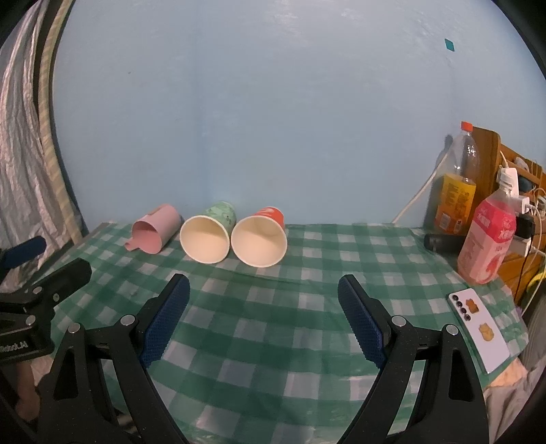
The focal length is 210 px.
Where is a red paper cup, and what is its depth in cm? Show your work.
Location: (258, 238)
Opposite edges: (231, 241), (285, 234)
Apparent size = √((285 - 231)² + (241 - 234)²) = 54 px
True size ≈ 8.6 cm
Distance from the camera = focal length · true size / apparent size = 210 · 8.6 / 54 = 33.4 cm
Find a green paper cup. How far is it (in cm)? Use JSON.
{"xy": [205, 233], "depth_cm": 37.7}
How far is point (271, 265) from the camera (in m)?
0.324
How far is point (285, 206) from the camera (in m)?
0.427
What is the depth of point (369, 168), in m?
0.370
